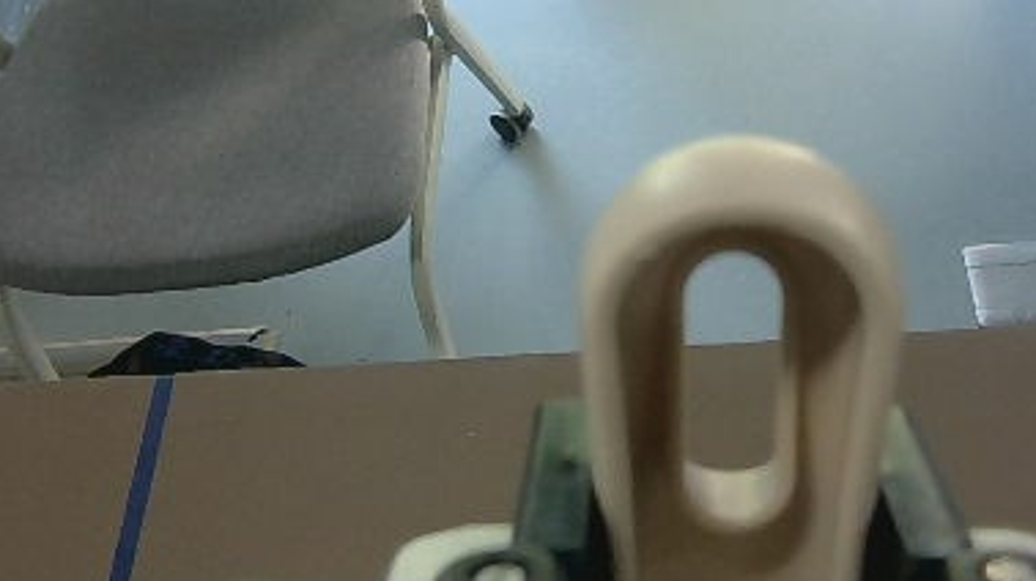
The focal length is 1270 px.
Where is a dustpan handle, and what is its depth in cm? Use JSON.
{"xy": [733, 560], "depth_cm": 14.3}
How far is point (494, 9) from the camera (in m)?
1.948
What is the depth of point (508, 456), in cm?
58.8
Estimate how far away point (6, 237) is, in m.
1.145
